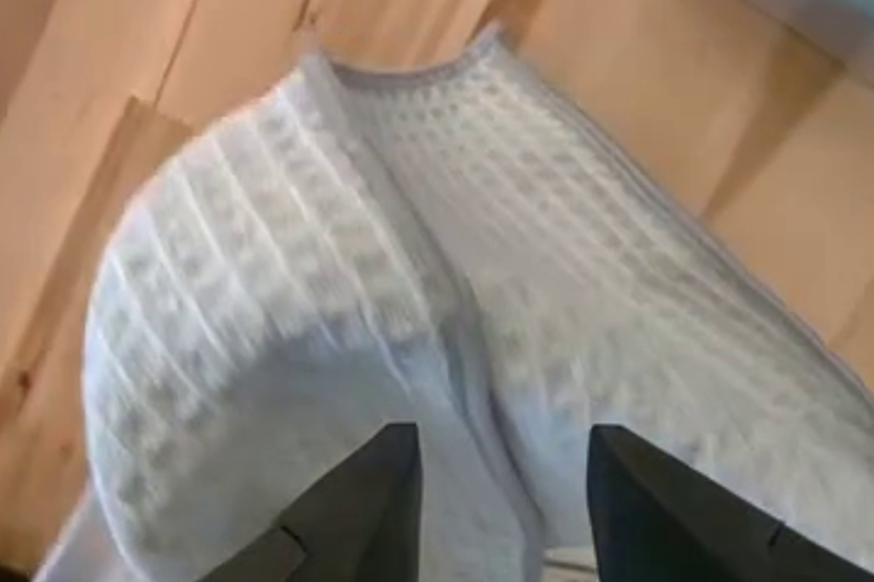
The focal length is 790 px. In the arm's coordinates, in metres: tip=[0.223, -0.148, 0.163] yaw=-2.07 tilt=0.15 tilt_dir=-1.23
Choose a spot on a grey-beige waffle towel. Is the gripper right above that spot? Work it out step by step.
Grey-beige waffle towel: pixel (385, 271)
Going straight down, the gripper lands at: (422, 263)
Offset right in the picture: about -0.017 m
Offset up in the picture: about 0.023 m
Picture right, in the arm's axes = (cos(yaw), sin(yaw)) = (cos(-2.07), sin(-2.07)) = (-0.479, -0.878)
Picture up, in the arm's axes = (-sin(yaw), cos(yaw)) = (0.878, -0.479)
Move = offset right * picture right + offset up * picture up = -0.017 * (-0.479, -0.878) + 0.023 * (0.878, -0.479) = (0.028, 0.004) m
Goal = tip + move = (0.223, -0.148) + (0.028, 0.004) = (0.251, -0.144) m
Distance to move = sqrt(0.028^2 + 0.004^2) = 0.028 m
Lined up (within 0.02 m)? 0.028 >= 0.02, so no
